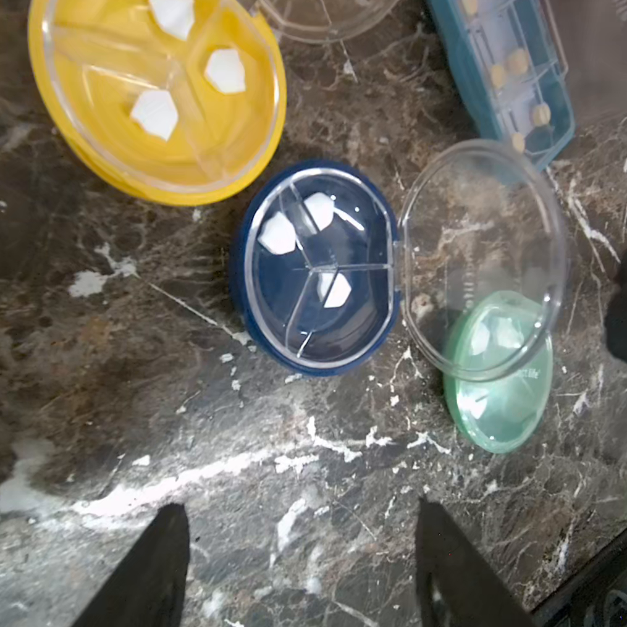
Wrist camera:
Q: If someone pokes the left side of the navy round pillbox seen at (x=315, y=268) from the camera's perspective, does it slide closer or farther with respect to the yellow round pillbox seen at (x=154, y=63)?
A: Farther
Q: Counting the yellow round pillbox seen at (x=154, y=63) and the navy round pillbox seen at (x=315, y=268), how many lie further right in the image than the navy round pillbox seen at (x=315, y=268): one or none?
A: None
